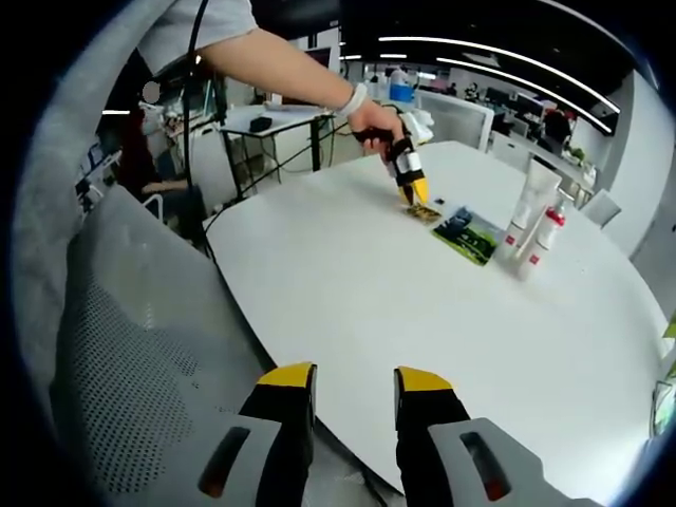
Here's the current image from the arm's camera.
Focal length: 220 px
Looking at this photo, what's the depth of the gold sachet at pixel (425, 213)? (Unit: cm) 42 centimeters
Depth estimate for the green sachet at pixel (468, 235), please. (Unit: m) 0.38 meters
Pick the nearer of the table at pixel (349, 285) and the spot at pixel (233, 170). the table at pixel (349, 285)
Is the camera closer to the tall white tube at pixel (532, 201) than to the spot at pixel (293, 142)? yes
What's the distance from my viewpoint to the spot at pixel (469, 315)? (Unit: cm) 27 centimeters
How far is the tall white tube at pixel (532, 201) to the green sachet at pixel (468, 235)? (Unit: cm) 14 centimeters
